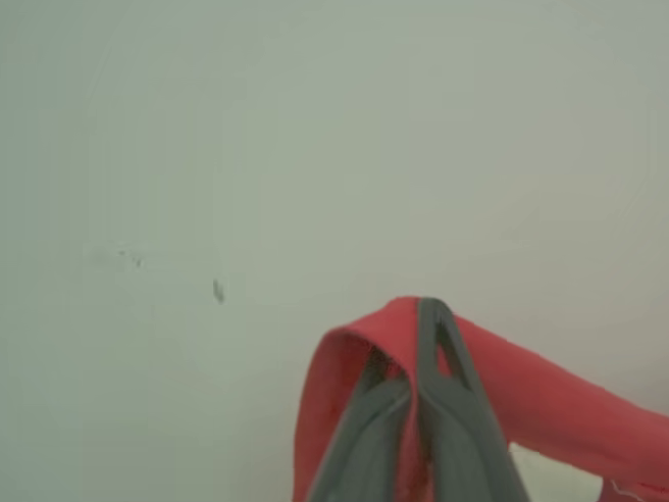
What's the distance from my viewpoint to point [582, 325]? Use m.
Close to 0.217 m.
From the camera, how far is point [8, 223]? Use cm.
It's 27.6 cm away.
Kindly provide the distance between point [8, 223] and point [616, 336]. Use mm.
Roughly 310 mm.
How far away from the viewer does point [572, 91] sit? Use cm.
Approximately 34.8 cm.
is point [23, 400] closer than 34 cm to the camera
yes
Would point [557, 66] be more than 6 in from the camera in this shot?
yes
